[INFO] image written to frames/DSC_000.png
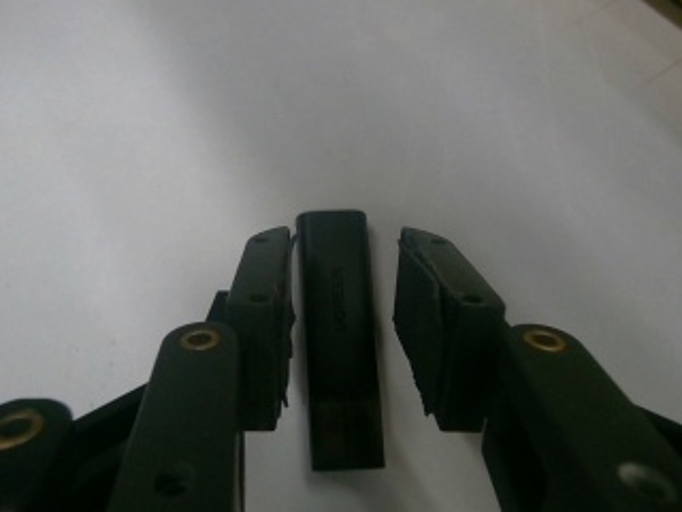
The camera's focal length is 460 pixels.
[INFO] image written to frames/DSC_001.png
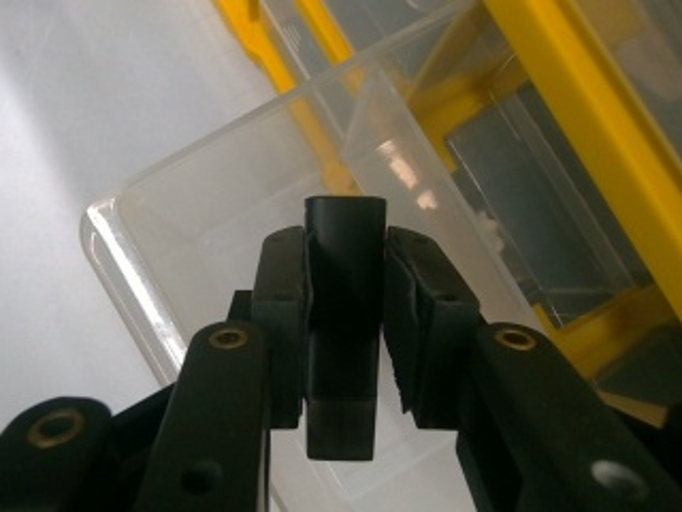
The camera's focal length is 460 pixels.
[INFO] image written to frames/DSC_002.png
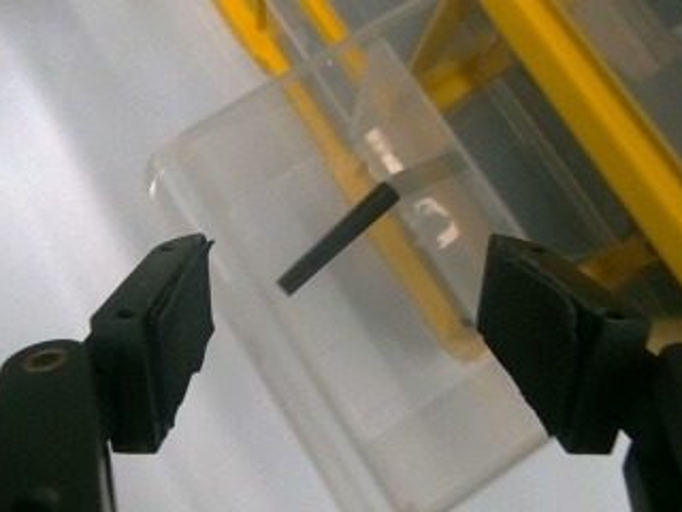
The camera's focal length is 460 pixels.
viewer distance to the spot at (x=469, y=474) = 31.1cm
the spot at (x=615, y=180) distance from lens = 12.5cm
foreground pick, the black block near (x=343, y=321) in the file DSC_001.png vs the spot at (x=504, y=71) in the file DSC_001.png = the black block near (x=343, y=321) in the file DSC_001.png
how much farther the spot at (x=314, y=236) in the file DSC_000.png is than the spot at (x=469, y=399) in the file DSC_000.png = 2.3cm
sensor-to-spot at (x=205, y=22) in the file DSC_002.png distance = 33.6cm
